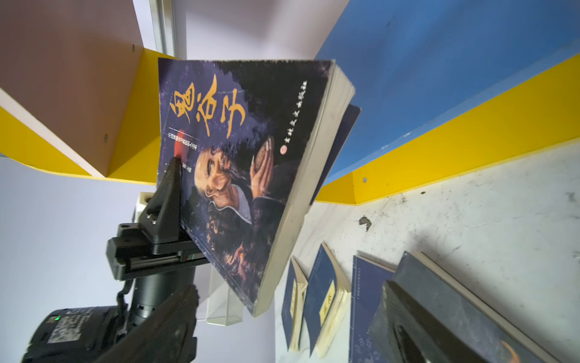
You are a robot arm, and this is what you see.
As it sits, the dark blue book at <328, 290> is three centimetres tall.
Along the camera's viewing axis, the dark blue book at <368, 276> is thirty-four centimetres out.
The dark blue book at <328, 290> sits forty-three centimetres from the camera.
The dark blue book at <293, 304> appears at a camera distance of fifty-six centimetres.
